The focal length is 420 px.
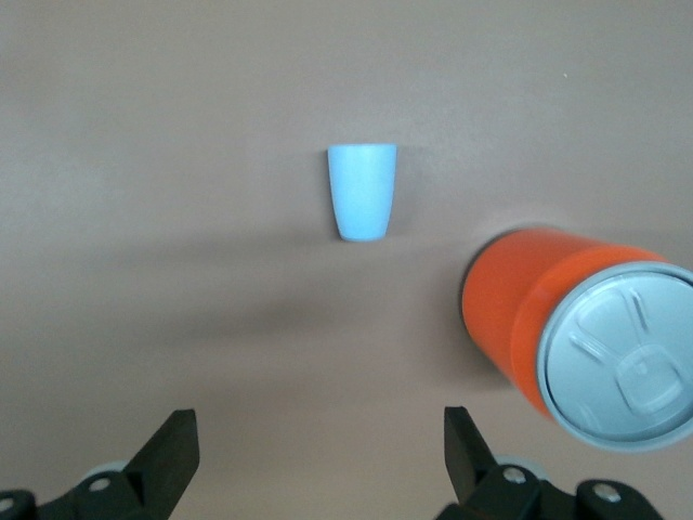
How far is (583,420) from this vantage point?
0.357 m

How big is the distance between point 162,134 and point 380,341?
1.241 feet

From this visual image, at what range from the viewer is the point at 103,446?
0.582m

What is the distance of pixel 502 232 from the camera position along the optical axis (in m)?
0.532

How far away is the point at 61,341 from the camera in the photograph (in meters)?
0.555

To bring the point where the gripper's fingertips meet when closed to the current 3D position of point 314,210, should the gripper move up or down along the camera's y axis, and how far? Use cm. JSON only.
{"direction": "up", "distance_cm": 12.4}

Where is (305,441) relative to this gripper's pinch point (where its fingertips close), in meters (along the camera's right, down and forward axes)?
(-0.050, 0.191, 0.419)

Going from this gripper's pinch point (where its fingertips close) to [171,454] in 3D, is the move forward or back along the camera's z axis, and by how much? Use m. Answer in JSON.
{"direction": "back", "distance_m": 0.035}

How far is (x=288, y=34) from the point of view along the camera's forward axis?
0.490m

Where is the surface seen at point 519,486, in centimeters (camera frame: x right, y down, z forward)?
(4.1, 5.4, 9.9)

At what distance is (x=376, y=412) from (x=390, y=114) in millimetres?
392

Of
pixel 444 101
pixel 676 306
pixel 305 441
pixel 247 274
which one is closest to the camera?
pixel 676 306

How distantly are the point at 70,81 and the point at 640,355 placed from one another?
66.5cm

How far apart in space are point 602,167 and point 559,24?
0.584 ft

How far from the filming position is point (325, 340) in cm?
55.6

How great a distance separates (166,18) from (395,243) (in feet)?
1.250

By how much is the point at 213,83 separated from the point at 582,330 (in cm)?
47.2

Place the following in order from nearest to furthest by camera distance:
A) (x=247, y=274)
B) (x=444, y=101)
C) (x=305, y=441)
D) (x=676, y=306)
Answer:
1. (x=676, y=306)
2. (x=444, y=101)
3. (x=247, y=274)
4. (x=305, y=441)

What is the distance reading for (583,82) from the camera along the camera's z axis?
500 mm

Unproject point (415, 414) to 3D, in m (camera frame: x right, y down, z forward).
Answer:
(0.091, 0.210, 0.576)

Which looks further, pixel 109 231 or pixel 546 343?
pixel 109 231

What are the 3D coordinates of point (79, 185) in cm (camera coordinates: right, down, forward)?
(-33.7, -9.5, 52.0)

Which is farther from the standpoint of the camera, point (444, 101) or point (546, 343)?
point (444, 101)

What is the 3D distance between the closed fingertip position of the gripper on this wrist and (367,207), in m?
0.327

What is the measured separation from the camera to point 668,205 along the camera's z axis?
1.724 feet

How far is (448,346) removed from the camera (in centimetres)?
55.9

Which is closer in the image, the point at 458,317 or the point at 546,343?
the point at 546,343
